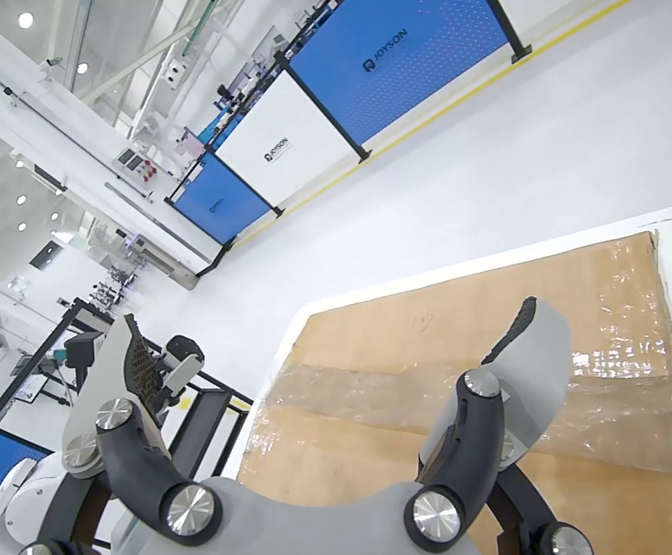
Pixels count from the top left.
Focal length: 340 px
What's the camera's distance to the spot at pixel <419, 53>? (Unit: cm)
Around 248.7 centimetres.
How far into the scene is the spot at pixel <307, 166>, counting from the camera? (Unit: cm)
I'd estimate 354.0 centimetres.
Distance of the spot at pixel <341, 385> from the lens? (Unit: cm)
Maybe 29.5 centimetres.
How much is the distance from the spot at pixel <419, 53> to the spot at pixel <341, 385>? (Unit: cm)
It's about 287.5 centimetres.
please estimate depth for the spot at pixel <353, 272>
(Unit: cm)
Around 208.3 centimetres.
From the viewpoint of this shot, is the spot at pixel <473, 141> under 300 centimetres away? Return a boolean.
true
